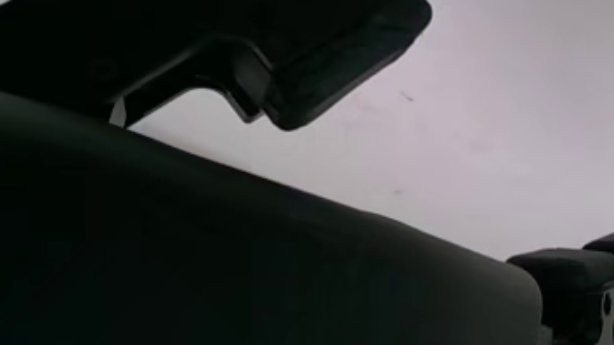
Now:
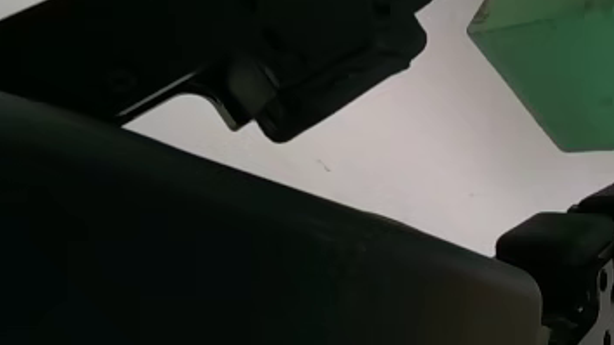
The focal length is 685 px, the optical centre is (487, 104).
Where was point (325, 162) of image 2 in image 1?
[408, 92]
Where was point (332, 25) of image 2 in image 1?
on the gripper
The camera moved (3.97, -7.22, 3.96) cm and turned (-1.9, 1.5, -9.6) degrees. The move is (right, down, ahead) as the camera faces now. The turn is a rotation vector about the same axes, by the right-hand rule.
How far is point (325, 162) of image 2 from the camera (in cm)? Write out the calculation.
Match in image 1: (408, 92)
Lens distortion: small
Corrected for the turn = (408, 92) rotated by (1.9, -1.5, 9.6) degrees = (395, 55)
Parallax in y = 55 - 162 = -107 px
Pixels from centre = 55 - 104 = -49 px
Depth = (focal length · move down - pixels from centre · move ahead) / parallax = (685 · (-7.22) - (-49) · 3.96) / (-107) = (-4945.7 - (-194.04)) / (-107) = -4751.66 / (-107) = 44.4 cm
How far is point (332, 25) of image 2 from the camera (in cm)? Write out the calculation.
Match in image 1: it moves with the camera, so can't triangulate
Estimated depth ≈ 8.4 cm
